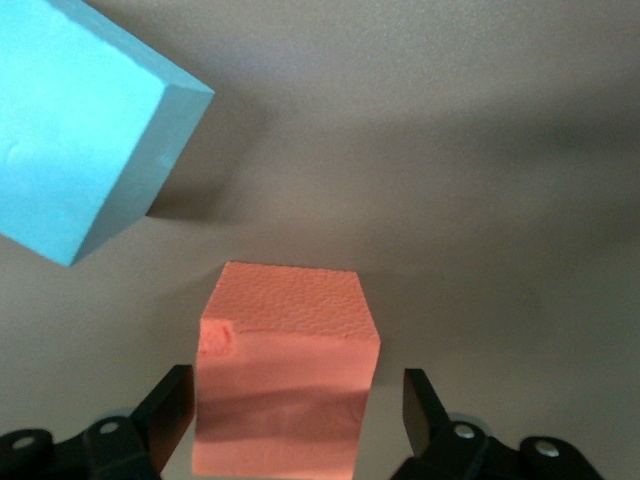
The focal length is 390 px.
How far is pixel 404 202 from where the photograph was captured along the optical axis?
0.551 feet

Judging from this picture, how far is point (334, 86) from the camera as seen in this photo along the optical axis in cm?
15.0

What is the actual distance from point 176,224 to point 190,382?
65 mm

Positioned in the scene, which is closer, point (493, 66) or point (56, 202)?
point (56, 202)

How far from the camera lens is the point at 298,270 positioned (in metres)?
0.17

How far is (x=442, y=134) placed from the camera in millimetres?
159

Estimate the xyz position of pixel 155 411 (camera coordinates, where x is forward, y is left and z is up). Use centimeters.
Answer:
(11.9, 5.2, -5.2)

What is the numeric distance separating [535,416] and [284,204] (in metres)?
0.18

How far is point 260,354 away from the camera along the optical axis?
121 mm

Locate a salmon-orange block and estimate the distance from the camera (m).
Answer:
[285, 330], 0.121 m

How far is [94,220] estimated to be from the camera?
0.348ft

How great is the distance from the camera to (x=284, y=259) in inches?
6.86

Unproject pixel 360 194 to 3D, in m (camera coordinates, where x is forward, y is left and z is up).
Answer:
(0.166, -0.016, 0.021)

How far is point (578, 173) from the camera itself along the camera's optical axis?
16.7 cm

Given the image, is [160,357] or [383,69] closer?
[383,69]

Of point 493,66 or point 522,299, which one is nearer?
point 493,66

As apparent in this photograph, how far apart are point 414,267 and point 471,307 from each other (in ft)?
0.12

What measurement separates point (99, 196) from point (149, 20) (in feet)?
0.26
